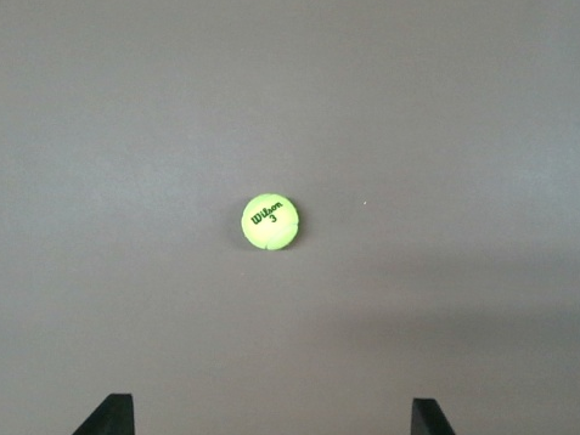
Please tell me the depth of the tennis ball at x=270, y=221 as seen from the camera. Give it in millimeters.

552

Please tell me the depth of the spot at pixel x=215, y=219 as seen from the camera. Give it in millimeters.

616

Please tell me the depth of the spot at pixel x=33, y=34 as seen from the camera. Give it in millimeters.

626

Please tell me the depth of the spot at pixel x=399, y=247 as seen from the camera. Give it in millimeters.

607

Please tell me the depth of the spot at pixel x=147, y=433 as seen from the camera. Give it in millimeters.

620

